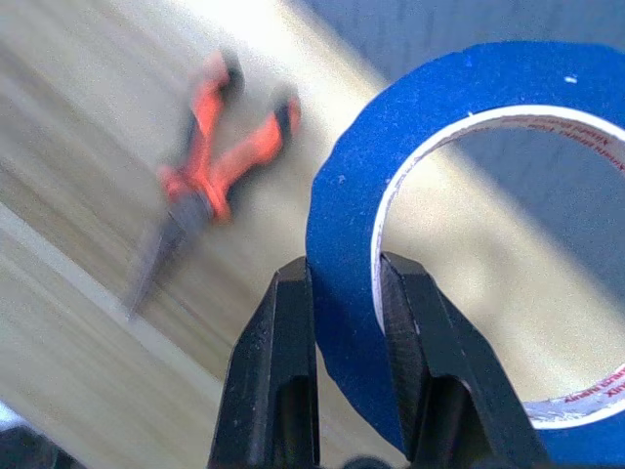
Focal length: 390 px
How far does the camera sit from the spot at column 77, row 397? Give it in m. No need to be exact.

About 0.17 m.

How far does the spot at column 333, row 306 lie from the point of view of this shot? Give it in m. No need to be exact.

Around 0.09 m.

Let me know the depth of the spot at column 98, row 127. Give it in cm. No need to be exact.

Maybe 19 cm.

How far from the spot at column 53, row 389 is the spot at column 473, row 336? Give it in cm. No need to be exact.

I'd say 17 cm.

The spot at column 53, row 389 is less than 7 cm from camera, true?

No.

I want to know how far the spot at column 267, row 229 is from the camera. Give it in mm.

About 203 mm from the camera.

